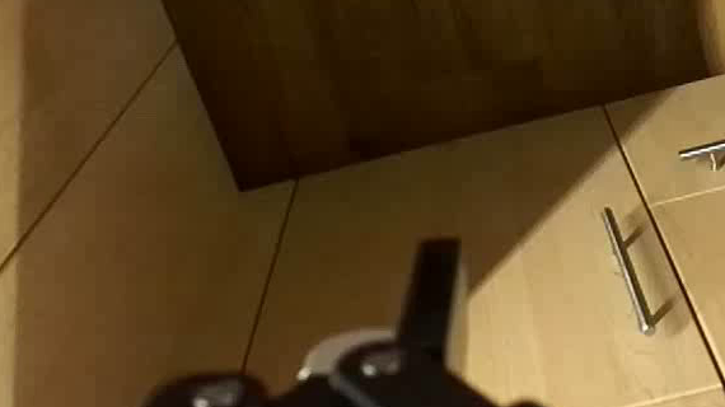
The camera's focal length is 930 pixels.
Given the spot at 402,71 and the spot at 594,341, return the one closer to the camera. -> The spot at 594,341 sits closer.
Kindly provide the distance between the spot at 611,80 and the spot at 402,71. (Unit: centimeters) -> 28 centimetres
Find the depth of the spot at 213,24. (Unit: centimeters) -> About 123 centimetres.
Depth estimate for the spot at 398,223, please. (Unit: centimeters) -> 109 centimetres from the camera.
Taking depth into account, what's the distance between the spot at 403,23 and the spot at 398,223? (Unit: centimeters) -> Close to 28 centimetres.
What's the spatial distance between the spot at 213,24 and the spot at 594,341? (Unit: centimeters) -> It's about 68 centimetres.
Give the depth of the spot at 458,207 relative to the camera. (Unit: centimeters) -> Approximately 107 centimetres.
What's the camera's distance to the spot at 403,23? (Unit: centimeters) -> 121 centimetres or so.
